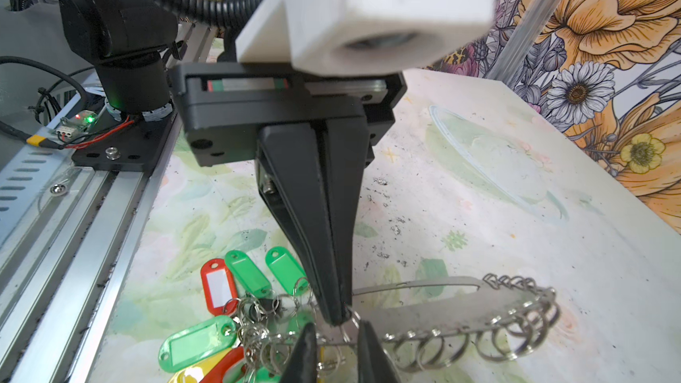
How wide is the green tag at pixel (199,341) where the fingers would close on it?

I'd put it at 0.02 m.

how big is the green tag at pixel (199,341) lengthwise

0.06 m or so.

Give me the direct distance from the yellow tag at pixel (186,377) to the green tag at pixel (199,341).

Roughly 0.02 m.

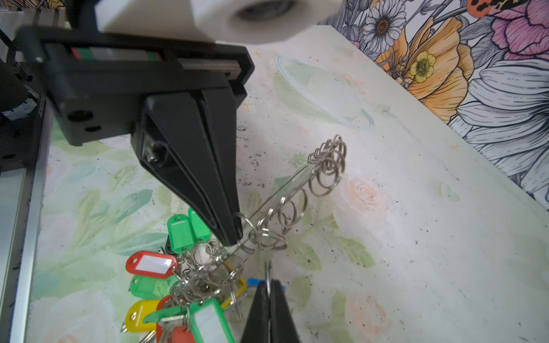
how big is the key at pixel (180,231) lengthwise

0.04 m or so.

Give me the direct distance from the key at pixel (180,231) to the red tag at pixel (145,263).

Roughly 0.04 m.

